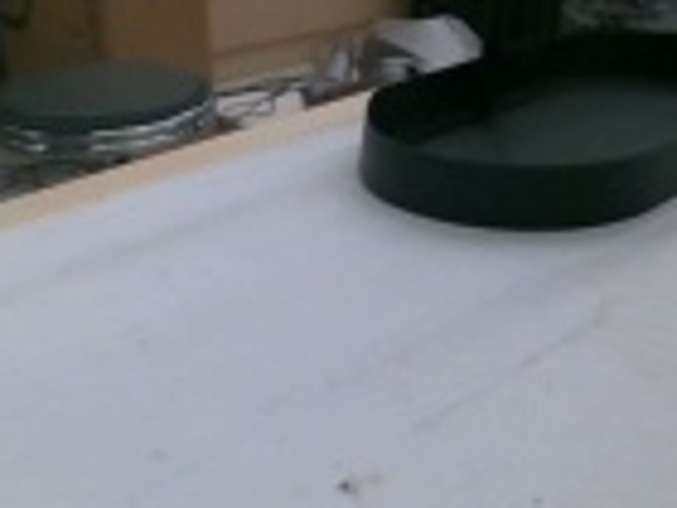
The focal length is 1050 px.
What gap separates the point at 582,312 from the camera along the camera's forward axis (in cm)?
39.4

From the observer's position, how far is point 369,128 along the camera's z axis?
49.6cm

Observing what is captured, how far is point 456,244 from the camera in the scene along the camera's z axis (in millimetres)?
453

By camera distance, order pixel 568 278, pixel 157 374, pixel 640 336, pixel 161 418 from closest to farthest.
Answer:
pixel 161 418 < pixel 157 374 < pixel 640 336 < pixel 568 278

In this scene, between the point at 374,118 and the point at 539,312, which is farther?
the point at 374,118

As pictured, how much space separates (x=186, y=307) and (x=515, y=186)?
154mm

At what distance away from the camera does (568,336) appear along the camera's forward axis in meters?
0.375

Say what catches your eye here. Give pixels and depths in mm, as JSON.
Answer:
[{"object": "distant tray", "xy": [577, 123], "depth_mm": 613}]

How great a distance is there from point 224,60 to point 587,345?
2822mm

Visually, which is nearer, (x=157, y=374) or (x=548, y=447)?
(x=548, y=447)

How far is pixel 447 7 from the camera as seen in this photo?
3374mm

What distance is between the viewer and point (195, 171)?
53.4 centimetres

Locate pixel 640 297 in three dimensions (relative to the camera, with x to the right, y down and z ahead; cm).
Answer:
(11.3, 1.7, 40.4)

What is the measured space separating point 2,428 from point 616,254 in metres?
0.258

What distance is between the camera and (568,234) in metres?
0.460

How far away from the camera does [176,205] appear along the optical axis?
493 millimetres

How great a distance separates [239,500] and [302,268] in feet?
0.514

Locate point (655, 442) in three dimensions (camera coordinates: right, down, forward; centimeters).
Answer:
(9.3, 5.6, 31.3)
